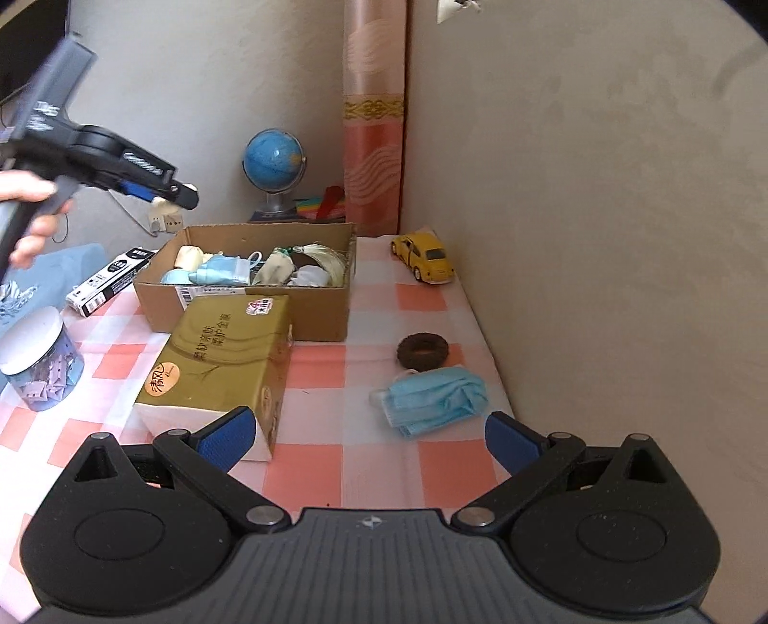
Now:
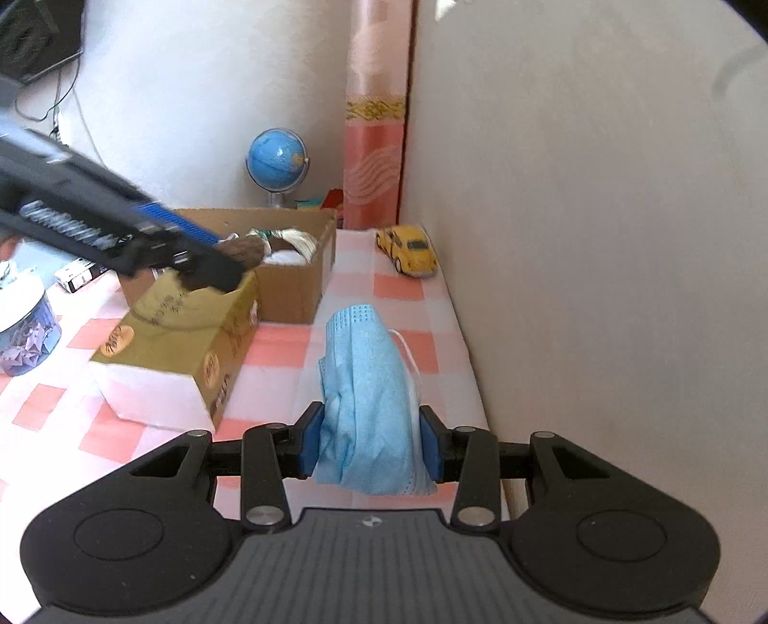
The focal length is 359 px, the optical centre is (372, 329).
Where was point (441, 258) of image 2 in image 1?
[455, 263]
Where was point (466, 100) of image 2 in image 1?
[481, 111]
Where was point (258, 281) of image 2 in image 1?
[292, 304]
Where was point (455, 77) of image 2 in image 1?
[465, 84]
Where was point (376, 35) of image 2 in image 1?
[371, 34]
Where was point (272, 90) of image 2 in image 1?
[265, 91]
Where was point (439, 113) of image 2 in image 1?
[447, 118]
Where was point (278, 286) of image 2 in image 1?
[312, 308]
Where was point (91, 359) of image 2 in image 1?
[137, 400]
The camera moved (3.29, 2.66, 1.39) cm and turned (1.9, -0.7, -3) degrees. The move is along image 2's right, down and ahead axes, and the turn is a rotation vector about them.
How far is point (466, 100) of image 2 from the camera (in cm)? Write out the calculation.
Same point in image 1: (481, 111)
Lens distortion: too large to triangulate
Depth ~ 31.9 cm
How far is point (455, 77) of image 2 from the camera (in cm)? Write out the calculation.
Same point in image 1: (465, 84)
Lens distortion: too large to triangulate
Depth ~ 35.5 cm
